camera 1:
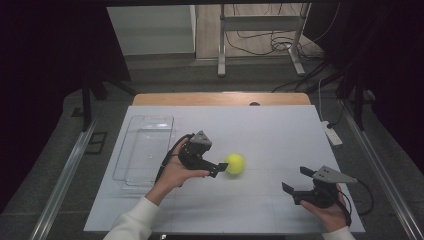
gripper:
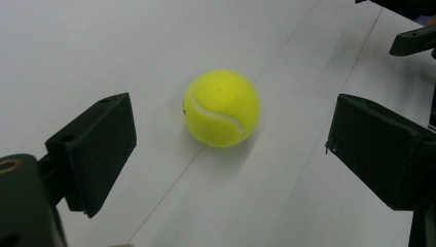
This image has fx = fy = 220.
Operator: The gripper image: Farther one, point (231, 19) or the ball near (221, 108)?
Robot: point (231, 19)
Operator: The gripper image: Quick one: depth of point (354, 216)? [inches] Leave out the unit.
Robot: 8.1
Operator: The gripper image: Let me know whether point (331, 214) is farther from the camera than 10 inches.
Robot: Nope.
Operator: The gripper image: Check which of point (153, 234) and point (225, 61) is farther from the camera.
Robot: point (225, 61)
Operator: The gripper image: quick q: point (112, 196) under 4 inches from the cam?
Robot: Nope.
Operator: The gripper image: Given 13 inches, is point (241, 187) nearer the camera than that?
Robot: Yep.
